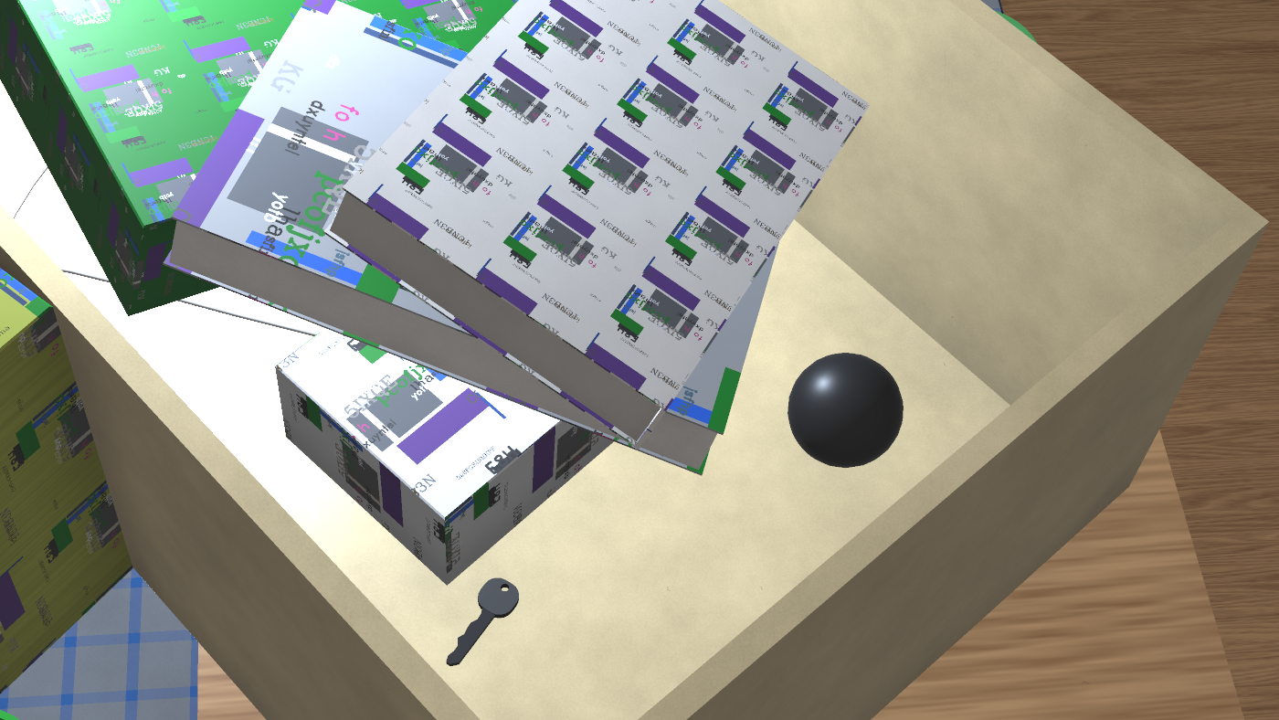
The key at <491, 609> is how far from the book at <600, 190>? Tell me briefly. About 23.1 cm apart.
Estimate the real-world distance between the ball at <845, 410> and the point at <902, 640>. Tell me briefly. Straight line: 13.8 cm.
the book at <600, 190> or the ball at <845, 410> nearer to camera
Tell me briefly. The book, it seems.
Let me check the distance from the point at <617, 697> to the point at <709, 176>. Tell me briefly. roughly 25.0 cm
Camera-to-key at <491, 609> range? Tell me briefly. The depth is 95.7 cm.
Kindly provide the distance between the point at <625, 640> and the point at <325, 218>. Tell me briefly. Looks like 26.0 cm.
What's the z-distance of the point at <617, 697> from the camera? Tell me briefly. Roughly 94.1 cm from the viewpoint.
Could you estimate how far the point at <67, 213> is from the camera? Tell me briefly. About 107.3 cm from the camera.
